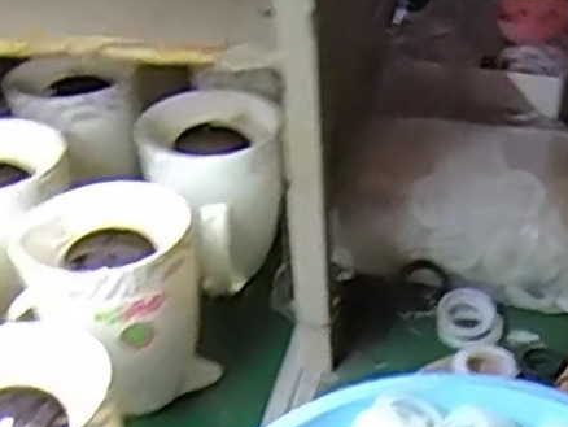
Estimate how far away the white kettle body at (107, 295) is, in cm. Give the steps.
Endpoints: (126, 180), (127, 415)
Real size ≈ 22.3 cm
Apparent size = sqrt((127 - 126)^2 + (415 - 180)^2) = 235 px
Focal length ≈ 940 px
Distance from the camera = focal length * real size / apparent size = 940 * 22.3 / 235 = 89.2 cm
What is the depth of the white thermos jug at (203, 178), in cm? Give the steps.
Endpoints: (209, 88), (209, 294)
Real size ≈ 23.2 cm
Apparent size = 294 - 88 = 206 px
Distance from the camera = focal length * real size / apparent size = 940 * 23.2 / 206 = 105.9 cm
